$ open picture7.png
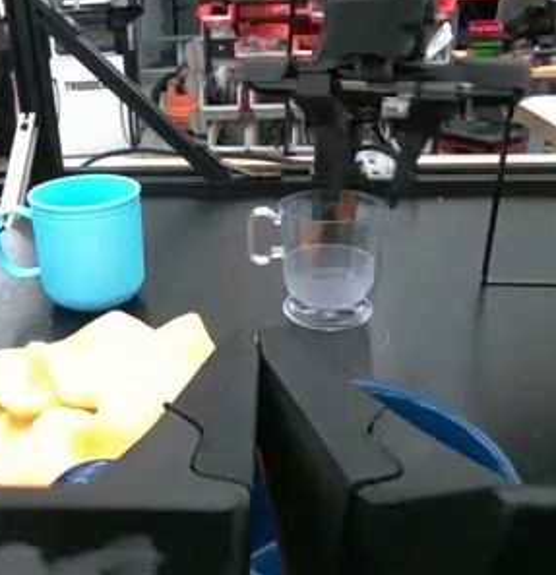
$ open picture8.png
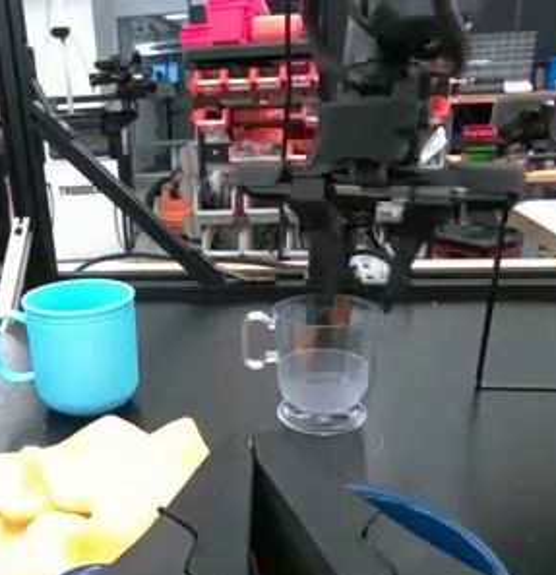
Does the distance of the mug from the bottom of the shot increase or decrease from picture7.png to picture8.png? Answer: Decrease
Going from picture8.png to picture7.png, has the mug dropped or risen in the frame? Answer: Risen
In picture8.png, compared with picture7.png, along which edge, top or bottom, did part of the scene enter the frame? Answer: Top
